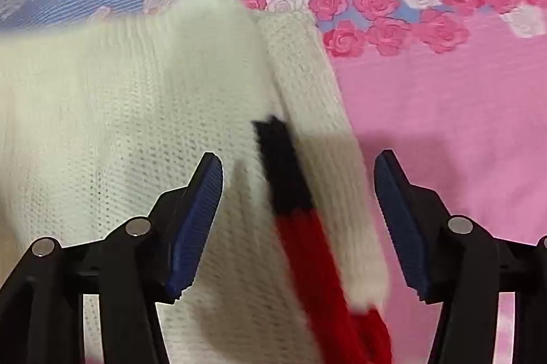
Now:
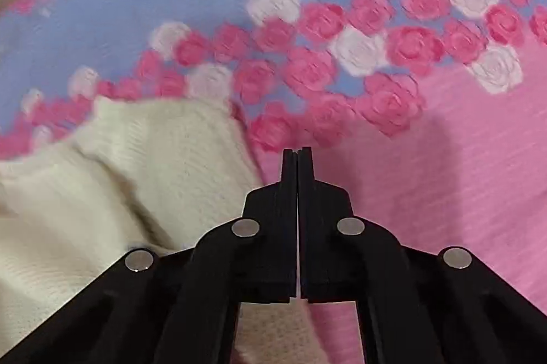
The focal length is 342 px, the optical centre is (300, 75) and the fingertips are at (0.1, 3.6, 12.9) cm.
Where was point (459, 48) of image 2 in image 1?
[497, 2]
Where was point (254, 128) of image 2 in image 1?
[327, 39]
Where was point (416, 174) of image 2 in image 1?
[458, 84]
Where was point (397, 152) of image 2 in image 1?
[443, 66]
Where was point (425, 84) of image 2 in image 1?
[468, 22]
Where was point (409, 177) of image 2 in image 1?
[452, 86]
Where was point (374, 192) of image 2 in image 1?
[422, 93]
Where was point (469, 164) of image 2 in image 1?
[500, 84]
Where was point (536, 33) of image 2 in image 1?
out of view
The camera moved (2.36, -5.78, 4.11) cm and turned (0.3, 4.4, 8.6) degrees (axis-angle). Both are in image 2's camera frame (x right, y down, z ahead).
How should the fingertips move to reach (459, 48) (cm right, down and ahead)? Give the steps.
Same point in image 1: (497, 2)
Lens distortion: too large to triangulate
Depth ~ 19.1 cm
Right of the camera ~ 9.7 cm
Down from the camera ~ -1.6 cm
Offset = (right, down, depth) - fingertips = (9.7, -1.6, 19.1) - (0.1, 3.6, 12.9) = (9.6, -5.2, 6.2) cm
Is that point where the fingertips would close? no
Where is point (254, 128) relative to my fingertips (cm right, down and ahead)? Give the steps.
Same point in image 1: (327, 39)
Lens distortion: small
With the camera's turn undone = (327, 39) rotated by (-0.3, -4.4, -8.6) degrees = (295, 39)
Shift in y = 39 - 128 = -89 px
Pixels from centre = 39 - 75 = -36 px
Depth = (focal length * move down - pixels from centre * move ahead) / shift = (342 * (-5.78) - (-36) * 4.11) / (-89) = (-1976.76 - (-147.96)) / (-89) = -1828.8 / (-89) = 20.5 cm
Right of the camera = (x - centre x) * depth / focal length = (254 - 300) * 20.5 / 342 = -2.8 cm
Down from the camera = (y - centre y) * depth / focal length = (128 - 75) * 20.5 / 342 = 3.2 cm
Offset = (right, down, depth) - fingertips = (-2.8, 3.2, 20.5) - (0.1, 3.6, 12.9) = (-2.9, -0.4, 7.6) cm
Is that point where the fingertips would close? no
